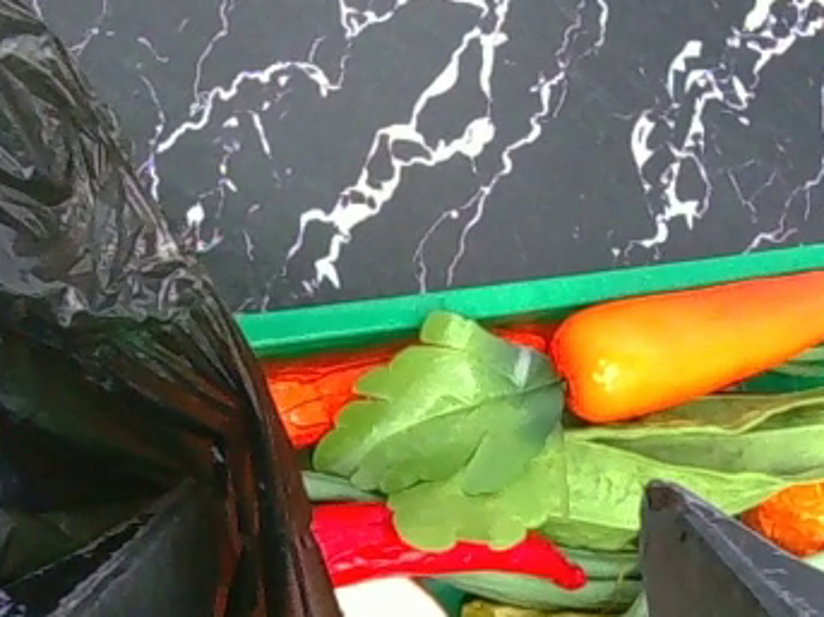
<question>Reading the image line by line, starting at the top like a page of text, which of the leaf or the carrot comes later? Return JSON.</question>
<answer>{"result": "the leaf"}</answer>
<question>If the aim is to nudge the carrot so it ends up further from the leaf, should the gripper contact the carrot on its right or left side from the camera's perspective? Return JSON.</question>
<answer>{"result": "left"}</answer>
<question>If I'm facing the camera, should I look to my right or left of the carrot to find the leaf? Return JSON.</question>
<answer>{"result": "right"}</answer>
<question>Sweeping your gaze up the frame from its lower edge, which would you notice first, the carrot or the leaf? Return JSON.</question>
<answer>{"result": "the leaf"}</answer>
